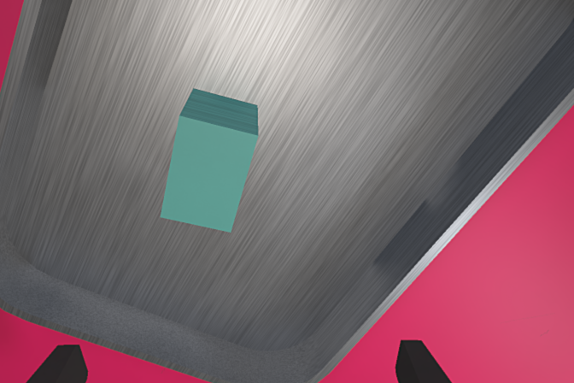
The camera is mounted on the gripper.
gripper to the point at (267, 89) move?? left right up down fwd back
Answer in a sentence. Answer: The move is 1.0 cm to the right, 6.6 cm up and 9.9 cm forward.
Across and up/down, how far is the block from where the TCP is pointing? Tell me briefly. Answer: Approximately 1.4 cm to the left and 4.9 cm up.
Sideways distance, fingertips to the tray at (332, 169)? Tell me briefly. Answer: Maybe 4.5 cm to the right.
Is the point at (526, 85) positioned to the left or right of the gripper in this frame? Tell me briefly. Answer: Right, as far as I can tell.
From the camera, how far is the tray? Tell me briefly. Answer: About 22.0 cm.
